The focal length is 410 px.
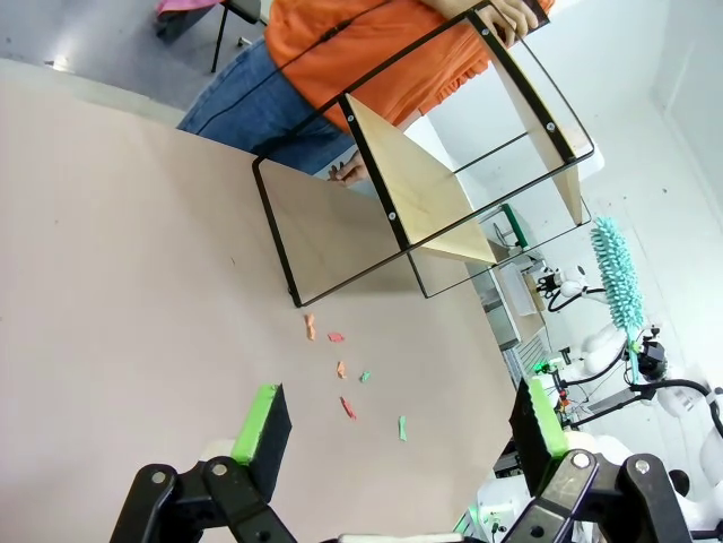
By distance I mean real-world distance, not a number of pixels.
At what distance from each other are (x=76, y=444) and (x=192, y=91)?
5.566 feet

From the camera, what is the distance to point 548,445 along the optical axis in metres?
0.104

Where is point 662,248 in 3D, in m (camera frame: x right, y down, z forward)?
(3.062, -0.298, 3.361)

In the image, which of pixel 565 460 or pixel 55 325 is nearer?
pixel 565 460

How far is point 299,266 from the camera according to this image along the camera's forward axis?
20.39 inches

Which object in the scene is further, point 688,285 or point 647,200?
point 647,200

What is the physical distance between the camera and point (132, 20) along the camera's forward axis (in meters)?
1.357

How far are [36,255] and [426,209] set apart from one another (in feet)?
1.363

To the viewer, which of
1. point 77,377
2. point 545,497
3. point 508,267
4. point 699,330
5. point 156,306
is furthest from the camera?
point 699,330

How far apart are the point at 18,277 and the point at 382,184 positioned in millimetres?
344

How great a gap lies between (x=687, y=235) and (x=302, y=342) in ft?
14.343

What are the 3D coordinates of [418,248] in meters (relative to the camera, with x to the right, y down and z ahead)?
(0.061, -0.032, 0.436)

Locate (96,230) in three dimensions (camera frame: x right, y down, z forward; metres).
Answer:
(-0.224, -0.040, 0.295)

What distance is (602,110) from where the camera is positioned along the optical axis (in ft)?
11.361

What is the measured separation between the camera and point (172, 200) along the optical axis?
0.382 m

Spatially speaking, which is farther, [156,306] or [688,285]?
[688,285]

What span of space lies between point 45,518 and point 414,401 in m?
0.521

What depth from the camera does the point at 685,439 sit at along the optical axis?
3.048 meters

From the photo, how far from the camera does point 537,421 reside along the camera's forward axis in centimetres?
11.5

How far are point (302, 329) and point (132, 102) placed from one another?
4.161ft

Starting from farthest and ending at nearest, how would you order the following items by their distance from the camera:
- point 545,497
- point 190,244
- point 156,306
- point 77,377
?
1. point 190,244
2. point 156,306
3. point 77,377
4. point 545,497

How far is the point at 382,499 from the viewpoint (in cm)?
44.3

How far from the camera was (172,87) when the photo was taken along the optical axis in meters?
1.435
